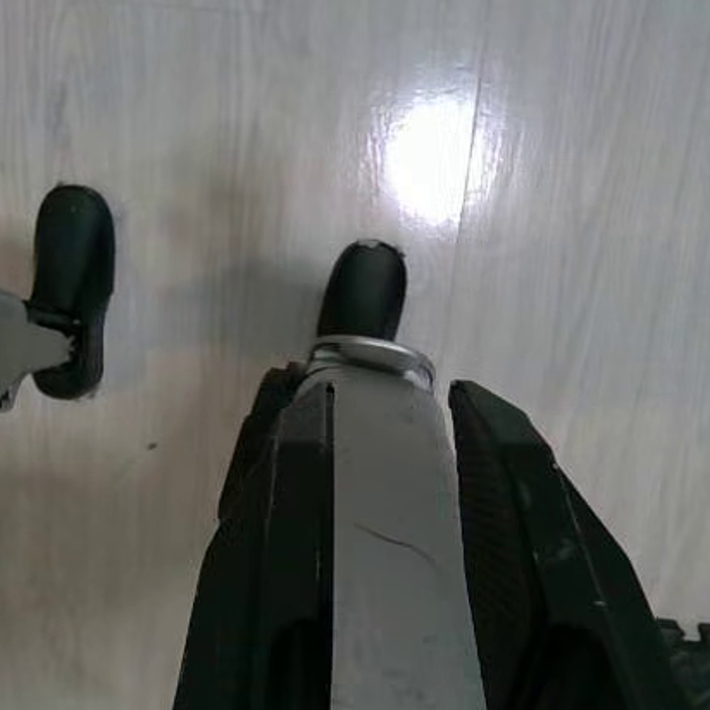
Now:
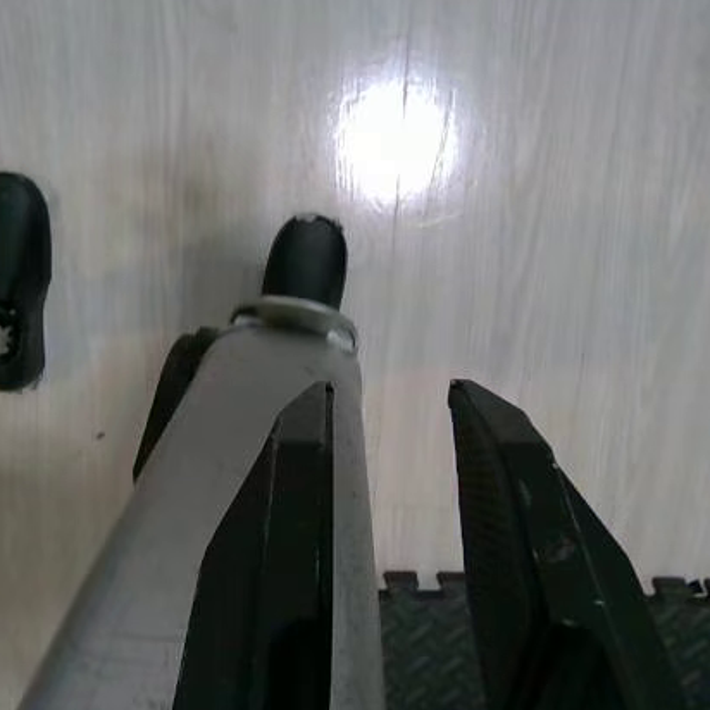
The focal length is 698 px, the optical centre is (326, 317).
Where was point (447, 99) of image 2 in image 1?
[515, 132]
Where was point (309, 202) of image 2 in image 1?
[372, 228]
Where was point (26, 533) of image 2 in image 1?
[74, 538]
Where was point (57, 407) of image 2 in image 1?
[112, 416]
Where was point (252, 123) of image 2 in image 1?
[320, 147]
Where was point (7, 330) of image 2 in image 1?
[70, 339]
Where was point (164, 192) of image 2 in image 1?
[229, 211]
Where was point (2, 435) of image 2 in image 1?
[57, 440]
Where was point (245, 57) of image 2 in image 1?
[317, 83]
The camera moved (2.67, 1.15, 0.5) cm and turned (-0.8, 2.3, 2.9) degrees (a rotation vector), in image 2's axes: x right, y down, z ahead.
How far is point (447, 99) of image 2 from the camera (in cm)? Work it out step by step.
Same point in image 1: (515, 132)
Lens distortion: small
Without the rotation = (515, 132) rotated by (0.8, -2.3, -2.9) degrees = (476, 115)
Disparity in x = 476 - 447 = 29 px
Pixels from centre = 476 - 326 = 150 px
Depth = (focal length * move right - pixels from centre * move ahead) / disparity = (698 * 2.67 - 150 * 0.5) / 29 = (1863.66 - 75) / 29 = 1788.66 / 29 = 61.7 cm
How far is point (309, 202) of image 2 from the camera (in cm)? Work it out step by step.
Same point in image 1: (372, 228)
Lens distortion: small
Without the rotation = (372, 228) rotated by (0.8, -2.3, -2.9) degrees = (339, 217)
Disparity in x = 339 - 309 = 30 px
Pixels from centre = 339 - 326 = 13 px
Depth = (focal length * move right - pixels from centre * move ahead) / disparity = (698 * 2.67 - 13 * 0.5) / 30 = (1863.66 - 6.5) / 30 = 1857.16 / 30 = 61.9 cm
